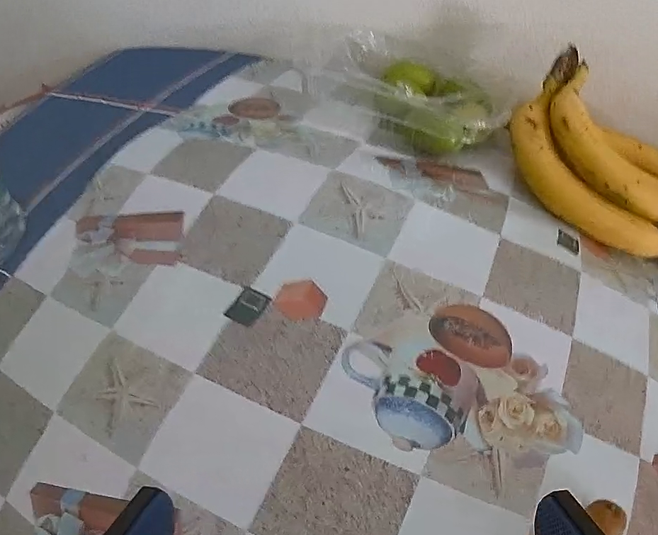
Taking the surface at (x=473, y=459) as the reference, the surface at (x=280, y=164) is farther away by 0.14 meters.
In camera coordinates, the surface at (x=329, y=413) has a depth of 0.22 meters.
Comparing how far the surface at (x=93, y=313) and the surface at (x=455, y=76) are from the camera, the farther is the surface at (x=455, y=76).
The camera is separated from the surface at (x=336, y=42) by 0.42 meters.
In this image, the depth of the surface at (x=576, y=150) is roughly 0.30 meters.
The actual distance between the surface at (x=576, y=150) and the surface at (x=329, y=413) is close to 0.28 meters.
